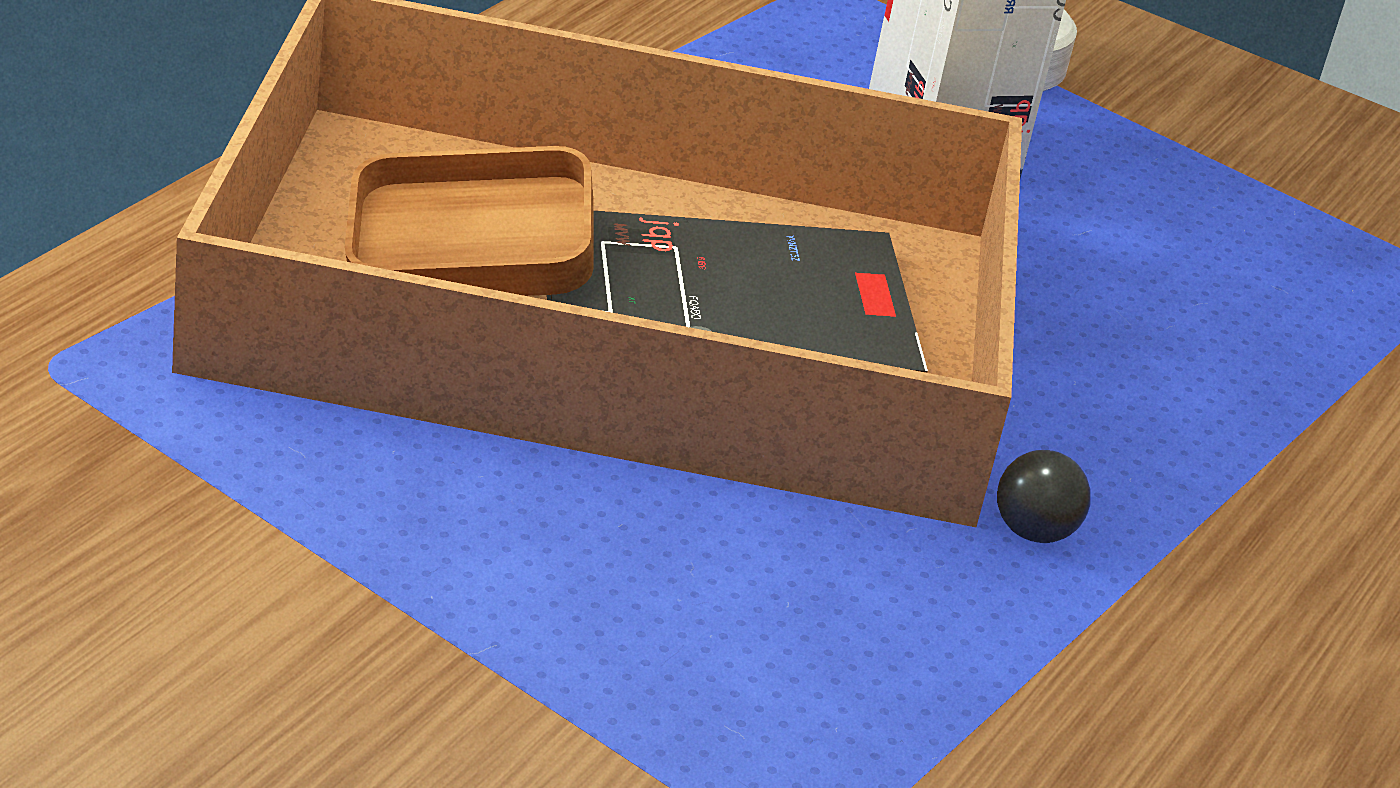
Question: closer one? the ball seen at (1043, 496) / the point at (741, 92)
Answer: The ball seen at (1043, 496).

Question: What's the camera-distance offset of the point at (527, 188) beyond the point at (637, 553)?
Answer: About 0.18 metres.

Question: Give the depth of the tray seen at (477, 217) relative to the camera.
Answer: About 1.31 metres.

